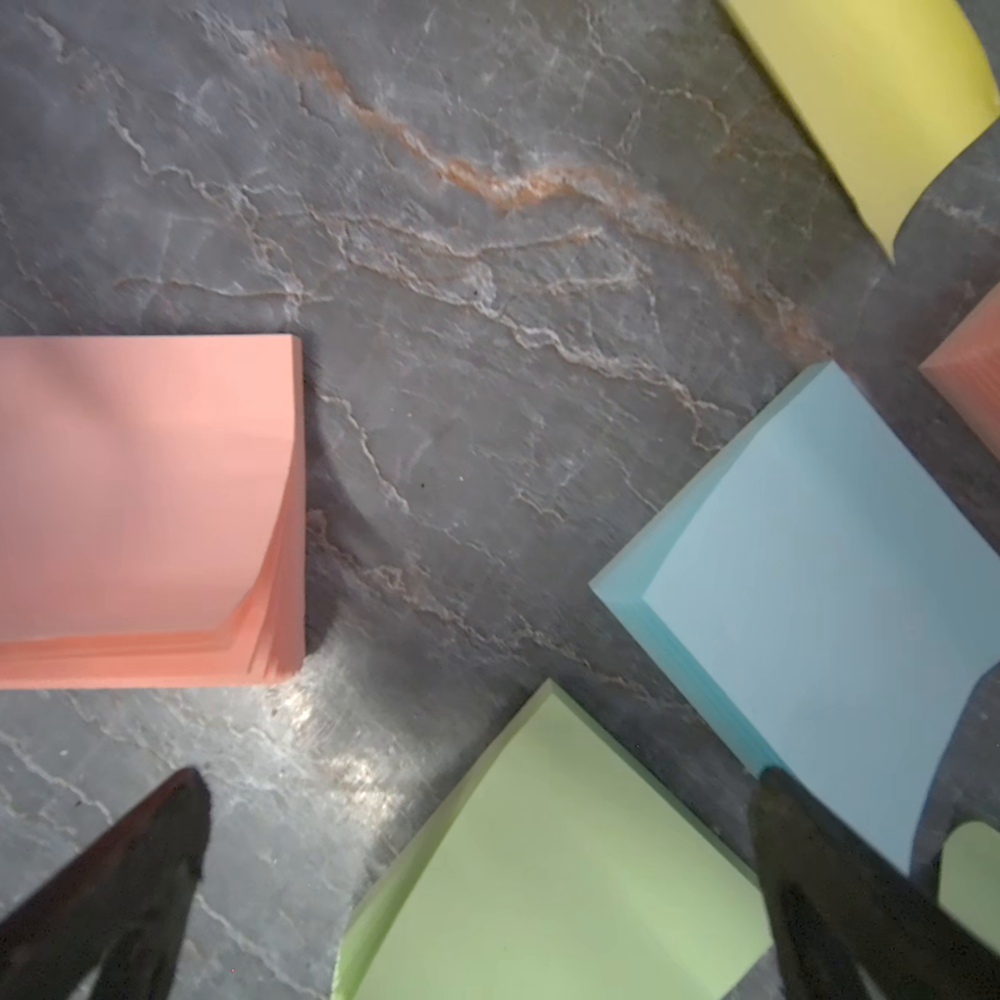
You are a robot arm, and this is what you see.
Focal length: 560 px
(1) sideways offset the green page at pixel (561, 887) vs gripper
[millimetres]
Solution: right: 20 mm
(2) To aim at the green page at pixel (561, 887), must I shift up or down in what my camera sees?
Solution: down
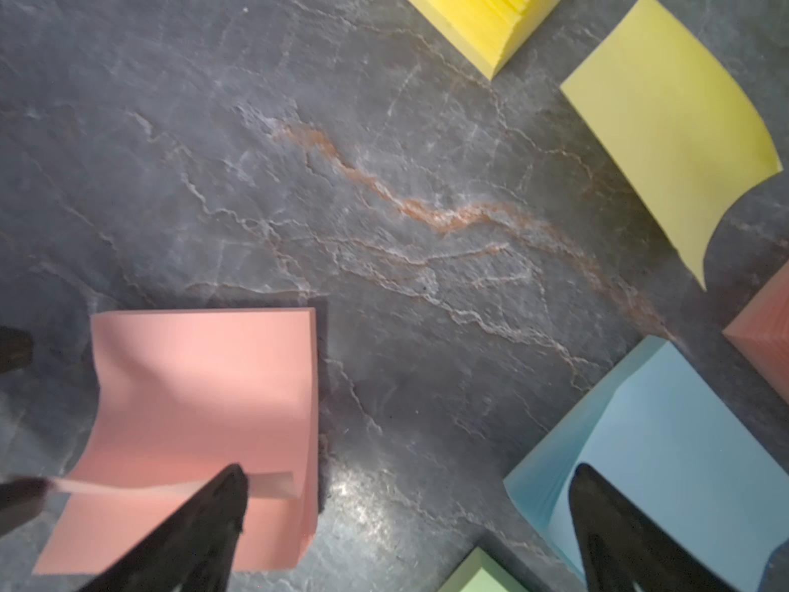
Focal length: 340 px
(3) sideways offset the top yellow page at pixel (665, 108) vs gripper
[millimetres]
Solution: right: 95 mm
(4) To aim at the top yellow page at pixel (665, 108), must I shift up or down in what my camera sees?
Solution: up
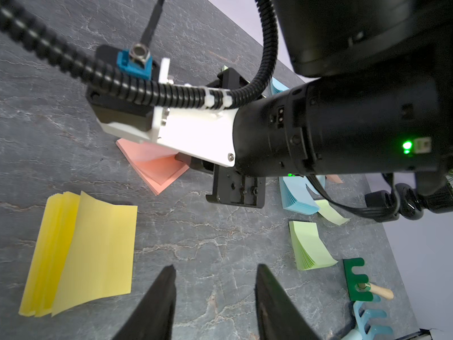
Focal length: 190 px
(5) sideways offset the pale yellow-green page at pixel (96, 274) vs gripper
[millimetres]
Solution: left: 100 mm
